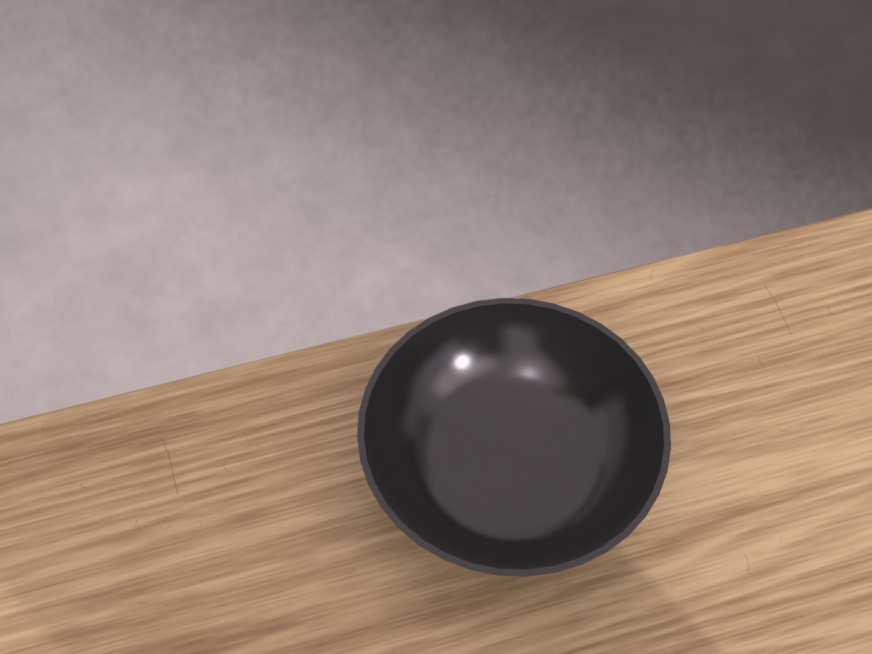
the bowl @ (513, 437) depth estimate: 690mm
real distance the bowl @ (513, 437) to the surface at (752, 83): 1445mm
the surface at (261, 419) distance to camera: 699mm
the surface at (752, 83) vs the surface at (25, 553) farther: the surface at (752, 83)
